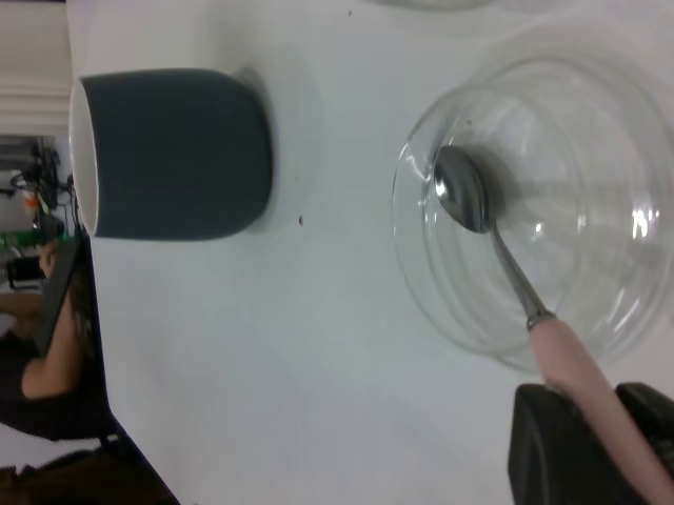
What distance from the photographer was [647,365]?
0.162 meters

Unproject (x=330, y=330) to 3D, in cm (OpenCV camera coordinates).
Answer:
(-0.1, 3.5, 30.9)

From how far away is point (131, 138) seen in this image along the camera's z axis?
0.979 feet

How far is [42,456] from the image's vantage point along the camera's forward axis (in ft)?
7.727

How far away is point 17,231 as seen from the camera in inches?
102.08

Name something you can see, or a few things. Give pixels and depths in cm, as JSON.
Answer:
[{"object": "pink handle", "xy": [575, 362], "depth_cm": 12.0}]

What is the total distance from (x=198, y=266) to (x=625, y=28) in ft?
1.220

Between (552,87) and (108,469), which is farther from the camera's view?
(108,469)

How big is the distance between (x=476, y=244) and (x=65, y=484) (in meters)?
2.071

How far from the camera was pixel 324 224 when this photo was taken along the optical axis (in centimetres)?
30.0

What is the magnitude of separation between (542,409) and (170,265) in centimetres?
47.7

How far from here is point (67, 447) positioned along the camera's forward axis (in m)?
2.387

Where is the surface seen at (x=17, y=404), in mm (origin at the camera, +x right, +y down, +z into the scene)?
(-933, 435, 1920)

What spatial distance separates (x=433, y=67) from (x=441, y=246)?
62mm

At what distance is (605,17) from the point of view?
16.1 centimetres

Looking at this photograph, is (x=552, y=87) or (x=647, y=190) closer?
(x=647, y=190)

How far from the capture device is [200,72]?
34.5 cm

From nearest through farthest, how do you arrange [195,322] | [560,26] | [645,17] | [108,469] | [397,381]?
[645,17], [560,26], [397,381], [195,322], [108,469]
